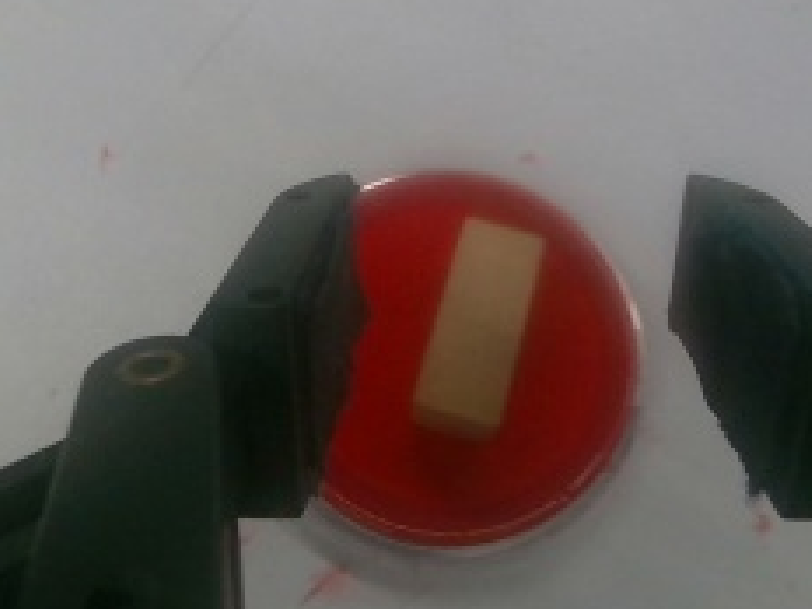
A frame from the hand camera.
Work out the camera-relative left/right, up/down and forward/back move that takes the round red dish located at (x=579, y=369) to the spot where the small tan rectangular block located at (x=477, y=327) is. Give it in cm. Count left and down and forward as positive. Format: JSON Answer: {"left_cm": 2.1, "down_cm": -1.1, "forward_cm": -2.0}
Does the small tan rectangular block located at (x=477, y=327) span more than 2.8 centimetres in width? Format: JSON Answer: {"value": false}
